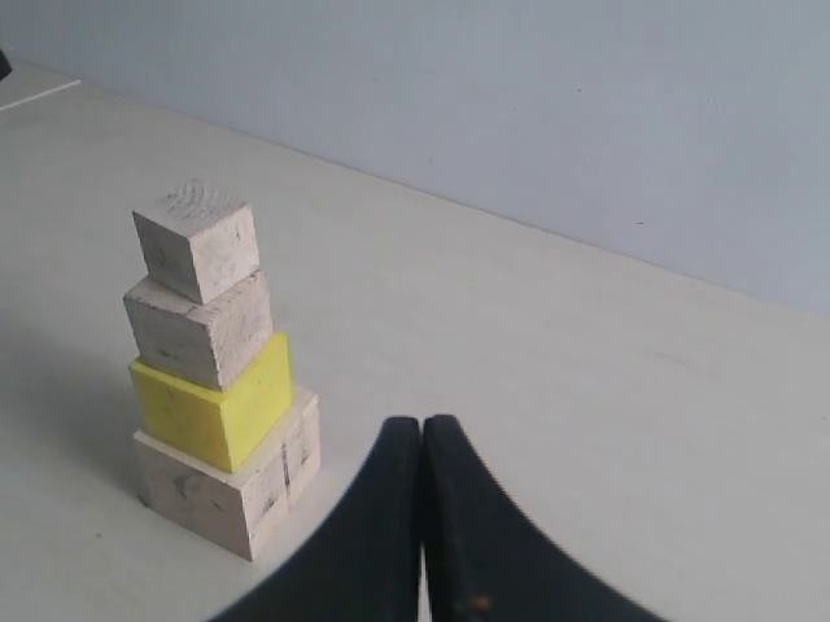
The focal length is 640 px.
Operator: How wide does the hand have to open to take the medium-small pale cube near [197, 236]?
Robot: About 5.8 cm.
Operator: What's the depth to the large cube near [202, 344]?
Robot: About 31.0 cm.
Operator: Depth-wise, the yellow cube near [217, 426] or the medium-small pale cube near [197, 236]: which comes first?
Robot: The medium-small pale cube.
